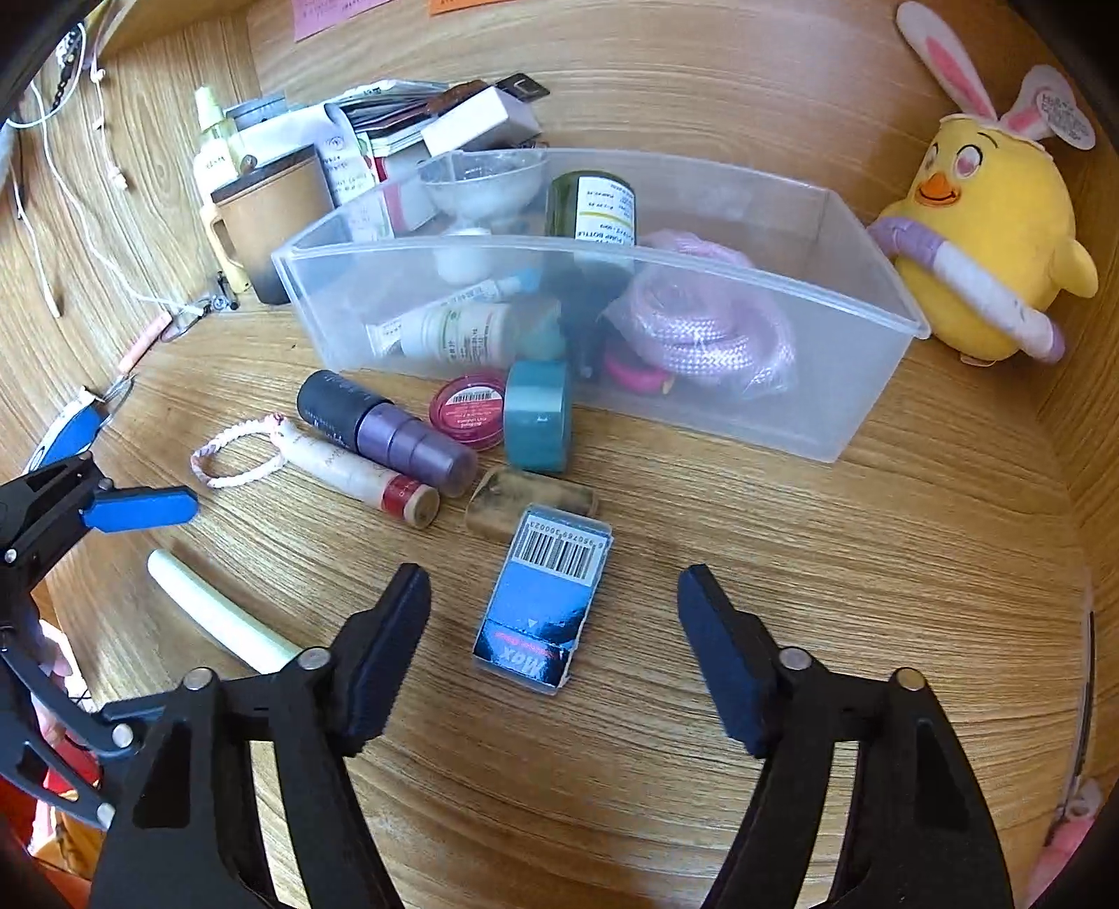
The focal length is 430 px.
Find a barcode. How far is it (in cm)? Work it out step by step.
Location: (545, 550)
Edges: (522, 540), (592, 565)
Size in pixels = √((592 − 522)² + (565 − 540)²) = 74 px
True size ≈ 2.1 cm
Distance = focal length × true size ÷ size in pixels = 430 × 2.1 ÷ 74 = 12.2 cm
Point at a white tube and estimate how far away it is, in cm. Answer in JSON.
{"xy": [223, 619], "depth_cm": 12.2}
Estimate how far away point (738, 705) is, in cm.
6.8
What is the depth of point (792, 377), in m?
0.127
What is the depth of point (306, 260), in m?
0.149
